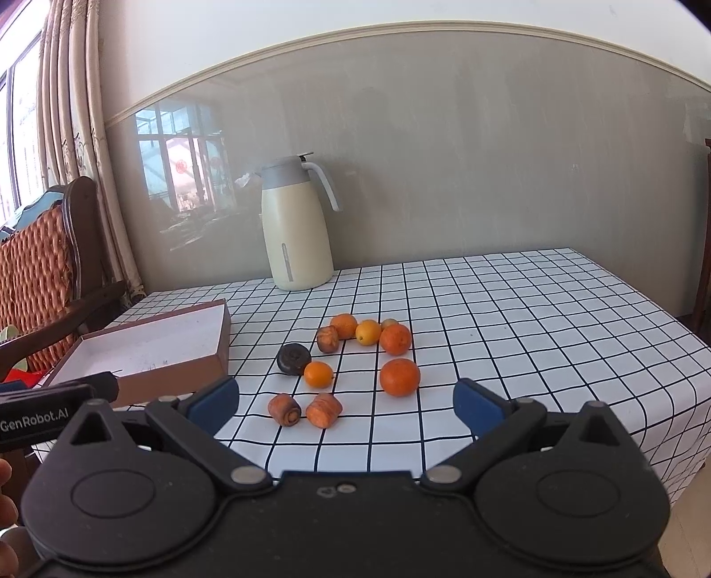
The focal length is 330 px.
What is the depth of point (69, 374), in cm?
42.3
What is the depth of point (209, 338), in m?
0.532
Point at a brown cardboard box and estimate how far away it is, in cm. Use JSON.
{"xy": [176, 352], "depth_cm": 50.0}
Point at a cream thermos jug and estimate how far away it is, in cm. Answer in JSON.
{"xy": [292, 215], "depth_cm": 62.6}
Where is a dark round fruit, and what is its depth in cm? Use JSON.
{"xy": [292, 358], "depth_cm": 40.2}
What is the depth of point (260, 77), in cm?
63.6
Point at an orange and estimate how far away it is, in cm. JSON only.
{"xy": [398, 376], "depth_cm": 32.8}
